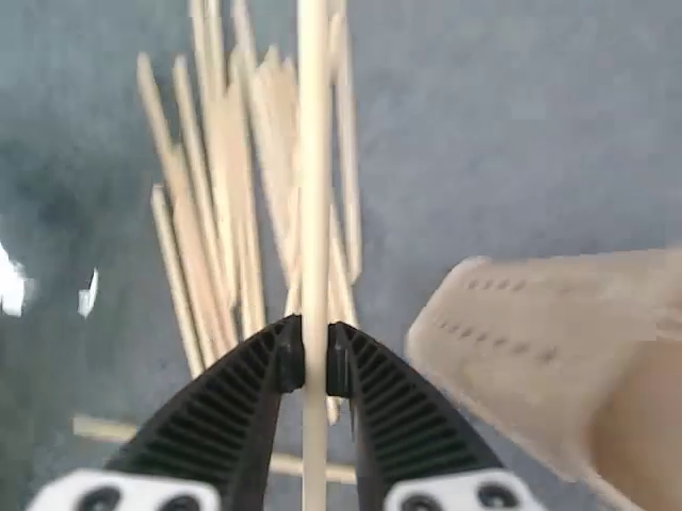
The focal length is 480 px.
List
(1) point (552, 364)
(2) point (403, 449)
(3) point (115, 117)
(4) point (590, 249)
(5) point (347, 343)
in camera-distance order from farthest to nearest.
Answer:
(4) point (590, 249) → (3) point (115, 117) → (1) point (552, 364) → (5) point (347, 343) → (2) point (403, 449)

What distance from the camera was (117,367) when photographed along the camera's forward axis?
10.18 inches

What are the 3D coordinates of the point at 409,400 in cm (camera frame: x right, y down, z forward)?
(1.2, 3.0, 10.0)

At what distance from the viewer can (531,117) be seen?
309 millimetres

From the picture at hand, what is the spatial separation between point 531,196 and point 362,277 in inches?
4.76

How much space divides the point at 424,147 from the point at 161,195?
157 millimetres

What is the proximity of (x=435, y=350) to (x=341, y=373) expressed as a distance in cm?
14.2

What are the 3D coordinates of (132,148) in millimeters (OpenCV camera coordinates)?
(-121, -59, 266)

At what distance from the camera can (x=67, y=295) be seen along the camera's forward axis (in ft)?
0.841

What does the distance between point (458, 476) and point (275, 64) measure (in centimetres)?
25.8

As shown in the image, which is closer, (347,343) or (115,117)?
(347,343)

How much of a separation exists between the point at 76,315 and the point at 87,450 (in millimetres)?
71

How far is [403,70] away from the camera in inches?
11.65

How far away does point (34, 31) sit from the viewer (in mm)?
259

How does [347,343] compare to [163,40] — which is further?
[163,40]

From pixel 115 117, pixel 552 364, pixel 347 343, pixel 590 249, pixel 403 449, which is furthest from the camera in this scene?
pixel 590 249

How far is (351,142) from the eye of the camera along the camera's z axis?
28.8cm

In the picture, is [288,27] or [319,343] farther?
[288,27]

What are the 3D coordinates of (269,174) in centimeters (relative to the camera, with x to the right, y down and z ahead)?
(-4.7, -4.7, 27.7)

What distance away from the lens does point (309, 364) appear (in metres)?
0.128

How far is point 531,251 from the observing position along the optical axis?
1.000 feet

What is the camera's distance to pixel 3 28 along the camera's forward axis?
0.842 ft

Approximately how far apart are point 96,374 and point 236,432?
204mm
